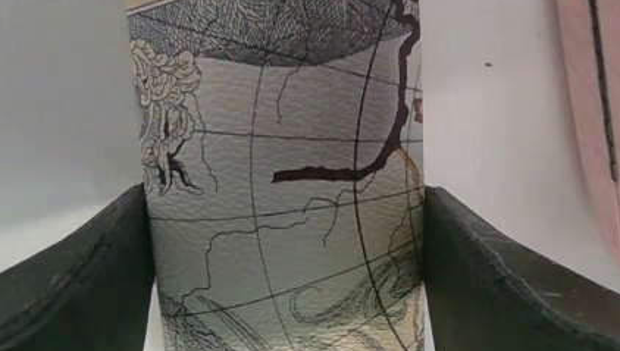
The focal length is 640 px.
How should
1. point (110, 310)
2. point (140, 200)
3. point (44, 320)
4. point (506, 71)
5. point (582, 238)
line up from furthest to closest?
1. point (582, 238)
2. point (506, 71)
3. point (140, 200)
4. point (110, 310)
5. point (44, 320)

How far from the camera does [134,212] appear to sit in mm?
126

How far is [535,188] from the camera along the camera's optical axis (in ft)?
0.64

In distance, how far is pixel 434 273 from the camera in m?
0.14

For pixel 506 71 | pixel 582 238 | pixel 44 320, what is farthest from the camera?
pixel 582 238

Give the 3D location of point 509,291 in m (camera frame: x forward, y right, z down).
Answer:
(0.090, 0.028, 0.016)

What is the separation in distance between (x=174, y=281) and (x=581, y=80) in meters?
0.12

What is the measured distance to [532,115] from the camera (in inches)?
7.43

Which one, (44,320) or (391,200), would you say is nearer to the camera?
(44,320)

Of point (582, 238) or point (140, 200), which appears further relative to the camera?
point (582, 238)

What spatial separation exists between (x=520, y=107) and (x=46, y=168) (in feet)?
0.43

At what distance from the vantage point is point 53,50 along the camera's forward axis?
141mm

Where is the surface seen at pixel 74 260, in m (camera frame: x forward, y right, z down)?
(0.098, -0.036, 0.013)

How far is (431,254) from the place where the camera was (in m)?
0.14

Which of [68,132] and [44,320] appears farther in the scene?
[68,132]

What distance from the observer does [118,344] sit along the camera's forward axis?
112mm

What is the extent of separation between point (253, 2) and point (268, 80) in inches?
0.56

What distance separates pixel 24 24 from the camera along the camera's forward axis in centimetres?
13.8

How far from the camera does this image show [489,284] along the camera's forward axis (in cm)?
9.8

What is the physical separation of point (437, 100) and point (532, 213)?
2.01 inches

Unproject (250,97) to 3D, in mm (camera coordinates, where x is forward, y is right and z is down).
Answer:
(116, -11, -14)

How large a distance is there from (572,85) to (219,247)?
0.382ft

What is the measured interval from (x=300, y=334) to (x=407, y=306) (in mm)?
23
